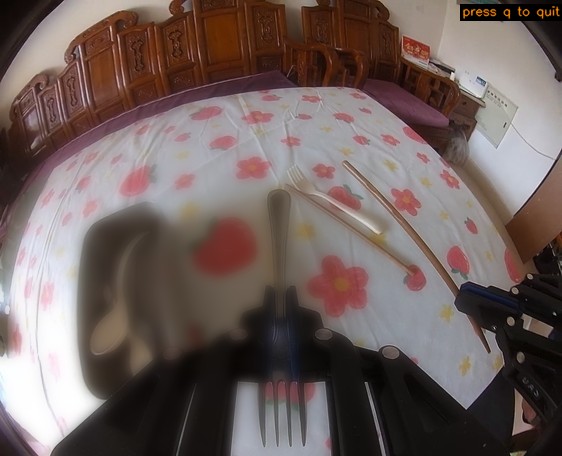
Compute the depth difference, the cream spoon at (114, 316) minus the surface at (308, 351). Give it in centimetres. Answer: Close to 9.5 centimetres.
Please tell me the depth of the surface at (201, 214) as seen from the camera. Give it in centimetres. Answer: The depth is 26.9 centimetres.
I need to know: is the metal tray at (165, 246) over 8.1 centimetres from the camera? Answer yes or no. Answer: Yes
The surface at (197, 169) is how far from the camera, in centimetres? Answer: Around 31.8 centimetres.
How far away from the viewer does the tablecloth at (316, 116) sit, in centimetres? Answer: 42.0 centimetres or so.
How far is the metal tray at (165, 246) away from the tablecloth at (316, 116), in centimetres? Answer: Estimated: 40.7 centimetres.
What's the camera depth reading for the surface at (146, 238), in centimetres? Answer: Roughly 24.5 centimetres.
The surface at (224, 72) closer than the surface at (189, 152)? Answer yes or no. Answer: No
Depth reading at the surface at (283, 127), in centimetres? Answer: 38.5 centimetres from the camera.
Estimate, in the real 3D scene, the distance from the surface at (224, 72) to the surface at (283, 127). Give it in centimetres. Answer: I'd say 87.5 centimetres.
